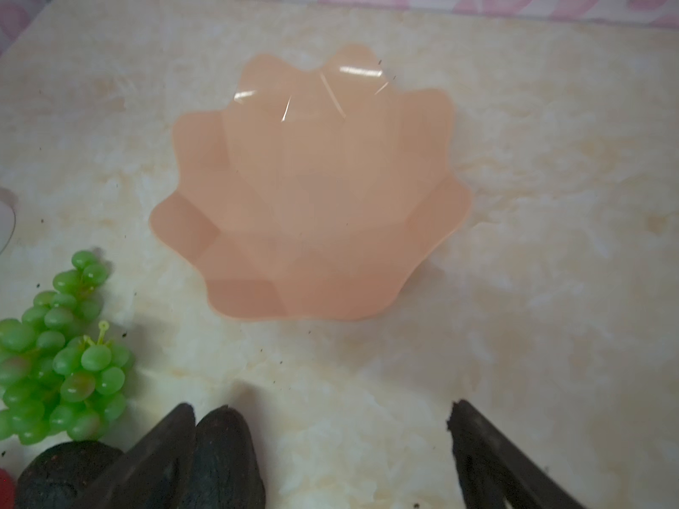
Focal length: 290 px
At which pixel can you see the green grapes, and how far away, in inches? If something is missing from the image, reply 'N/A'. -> (56,352), 8 inches
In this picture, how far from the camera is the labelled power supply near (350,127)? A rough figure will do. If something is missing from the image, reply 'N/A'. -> N/A
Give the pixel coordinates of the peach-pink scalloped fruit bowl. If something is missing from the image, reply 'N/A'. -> (312,198)
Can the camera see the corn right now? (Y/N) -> N.
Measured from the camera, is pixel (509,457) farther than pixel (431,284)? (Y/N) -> N.
